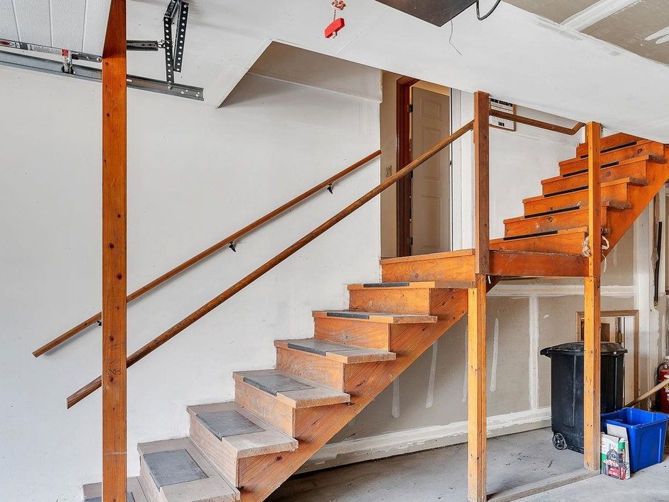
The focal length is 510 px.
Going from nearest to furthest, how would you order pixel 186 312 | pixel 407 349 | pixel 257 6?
pixel 257 6, pixel 407 349, pixel 186 312

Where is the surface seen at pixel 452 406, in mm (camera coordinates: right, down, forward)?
(1017, 1347, 4222)

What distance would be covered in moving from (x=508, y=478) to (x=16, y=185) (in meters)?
3.42

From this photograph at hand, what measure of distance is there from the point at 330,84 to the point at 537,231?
6.24ft

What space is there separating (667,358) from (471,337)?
12.8 feet

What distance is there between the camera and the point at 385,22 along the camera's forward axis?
243 centimetres

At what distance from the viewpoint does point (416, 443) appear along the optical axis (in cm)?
401

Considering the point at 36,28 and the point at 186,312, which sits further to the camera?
the point at 186,312

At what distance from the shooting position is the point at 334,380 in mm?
2748

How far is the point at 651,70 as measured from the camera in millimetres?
2776

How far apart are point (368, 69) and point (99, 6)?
2.28m

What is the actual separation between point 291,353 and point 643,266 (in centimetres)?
429

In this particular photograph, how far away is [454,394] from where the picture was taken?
4.24 metres

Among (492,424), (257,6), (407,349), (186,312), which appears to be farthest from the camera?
(492,424)

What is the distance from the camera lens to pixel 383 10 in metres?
2.32

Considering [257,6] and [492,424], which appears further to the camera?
[492,424]

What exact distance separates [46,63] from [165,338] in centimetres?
152

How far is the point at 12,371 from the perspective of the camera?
300 centimetres

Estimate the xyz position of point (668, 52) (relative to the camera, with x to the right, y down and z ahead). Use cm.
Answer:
(176, -105, 258)

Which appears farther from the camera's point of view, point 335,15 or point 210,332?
point 210,332

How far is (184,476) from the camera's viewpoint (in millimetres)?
2543

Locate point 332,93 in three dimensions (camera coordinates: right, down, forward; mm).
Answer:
(18, -1134, 3941)

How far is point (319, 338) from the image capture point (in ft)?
11.9
